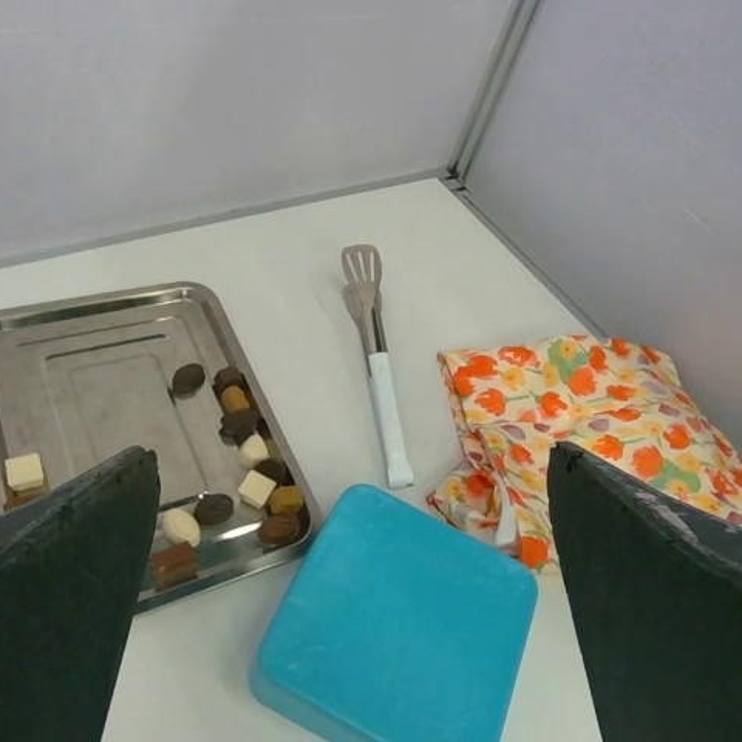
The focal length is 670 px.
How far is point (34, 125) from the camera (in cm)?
65.6
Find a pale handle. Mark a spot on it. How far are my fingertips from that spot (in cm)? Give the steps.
Where the fingertips would meet: at (351, 457), depth ≈ 14.9 cm
Pale handle: at (379, 362), depth ≈ 70.3 cm
Forward = object depth − fingertip depth = 70.3 − 14.9 = 55.4 cm
Right of the fingertips ≈ 2.2 cm
Down from the fingertips ≈ -3.0 cm
Distance = √(forward² + right² + down²) = √(55.4² + 2.2² + (-3.0)²) = 55.5 cm
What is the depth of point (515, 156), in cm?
101.2
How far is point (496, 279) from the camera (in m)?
0.911
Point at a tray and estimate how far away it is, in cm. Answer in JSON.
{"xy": [73, 362], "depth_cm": 66.3}
